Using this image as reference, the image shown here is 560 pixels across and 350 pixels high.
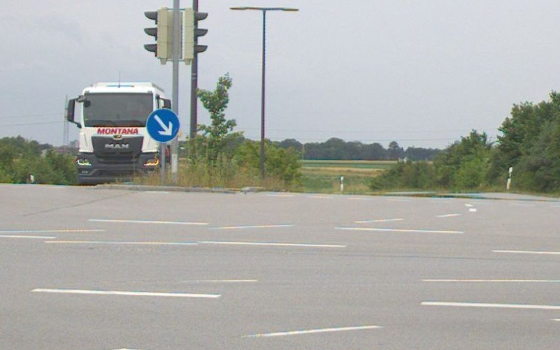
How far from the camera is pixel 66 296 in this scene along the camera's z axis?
1784 cm

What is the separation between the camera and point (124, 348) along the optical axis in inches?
567

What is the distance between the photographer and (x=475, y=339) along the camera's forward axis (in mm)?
15595

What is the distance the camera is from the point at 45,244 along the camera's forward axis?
927 inches

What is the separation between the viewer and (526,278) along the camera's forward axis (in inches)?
804
